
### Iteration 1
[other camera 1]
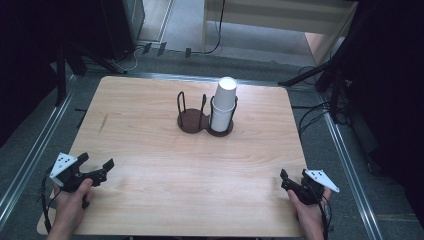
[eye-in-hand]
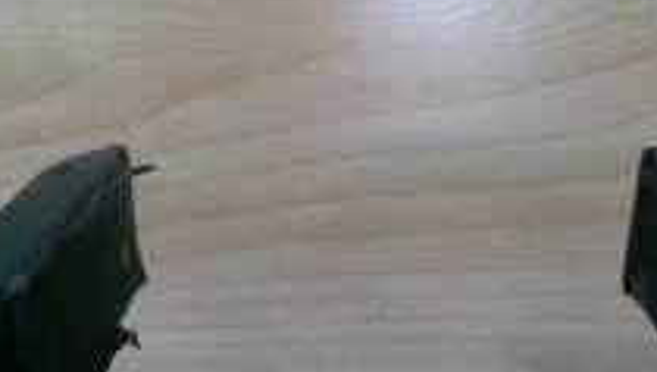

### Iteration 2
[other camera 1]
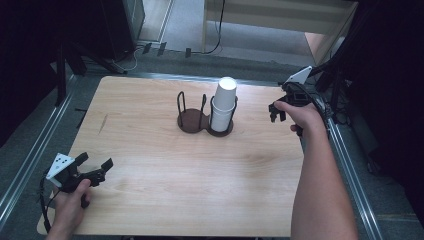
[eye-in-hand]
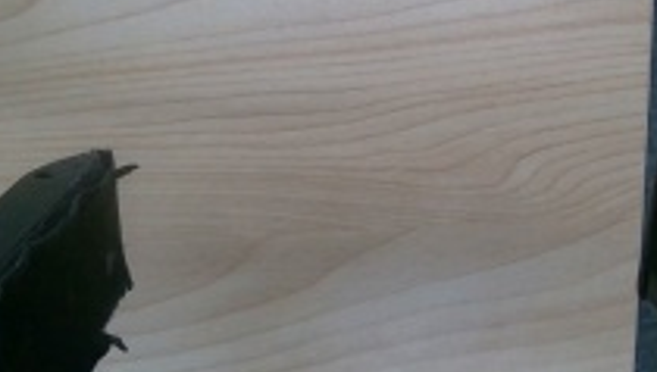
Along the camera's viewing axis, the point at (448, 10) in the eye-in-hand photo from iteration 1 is 17.4 cm out.
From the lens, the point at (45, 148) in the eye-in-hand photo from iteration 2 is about 24.1 cm away.
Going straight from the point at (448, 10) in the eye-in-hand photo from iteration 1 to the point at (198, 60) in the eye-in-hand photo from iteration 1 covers 6.5 cm.
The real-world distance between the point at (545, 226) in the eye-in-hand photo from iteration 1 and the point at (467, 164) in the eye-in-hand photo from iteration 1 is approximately 2.1 cm.
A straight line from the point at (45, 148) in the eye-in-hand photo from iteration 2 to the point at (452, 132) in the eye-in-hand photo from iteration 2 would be 14.6 cm long.
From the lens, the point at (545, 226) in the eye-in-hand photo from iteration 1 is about 13.2 cm away.
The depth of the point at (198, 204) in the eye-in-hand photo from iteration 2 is 24.9 cm.
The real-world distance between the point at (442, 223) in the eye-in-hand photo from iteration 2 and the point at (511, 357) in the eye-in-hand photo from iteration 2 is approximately 6.2 cm.
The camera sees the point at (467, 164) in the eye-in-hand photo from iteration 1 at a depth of 14.3 cm.
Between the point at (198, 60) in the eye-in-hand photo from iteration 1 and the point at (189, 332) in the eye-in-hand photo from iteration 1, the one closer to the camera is the point at (189, 332) in the eye-in-hand photo from iteration 1.
